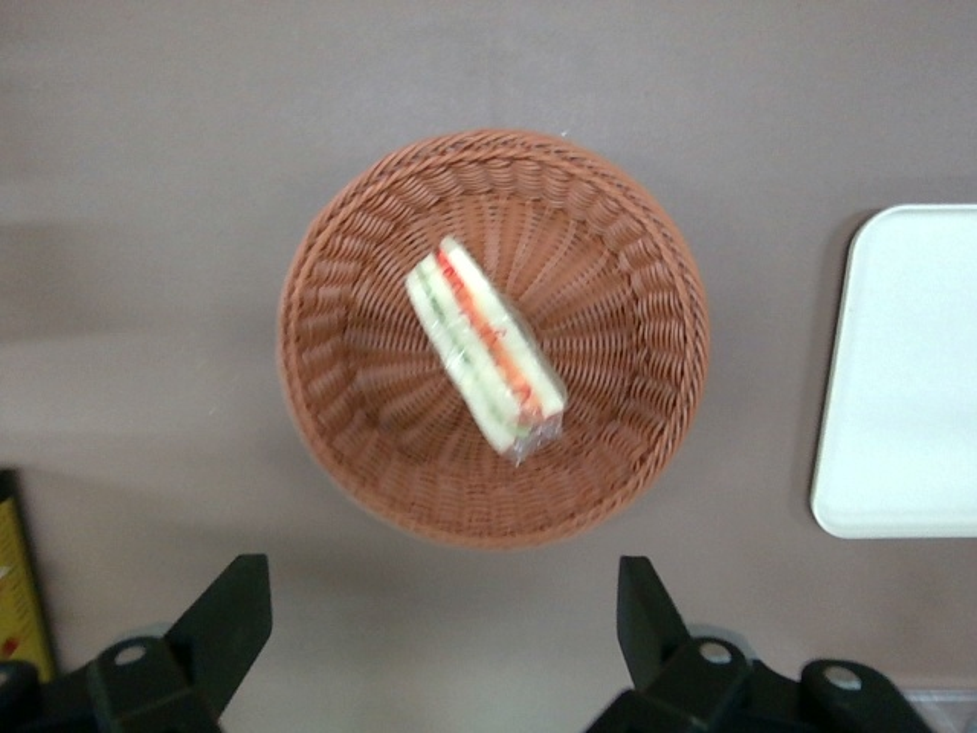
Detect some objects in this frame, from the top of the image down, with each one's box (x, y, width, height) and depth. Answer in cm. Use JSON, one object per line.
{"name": "brown wicker basket", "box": [279, 130, 429, 418], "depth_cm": 43.0}
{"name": "white plastic tray", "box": [812, 205, 165, 333], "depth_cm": 47.7}
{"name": "wrapped sandwich", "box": [406, 237, 160, 226], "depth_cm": 34.1}

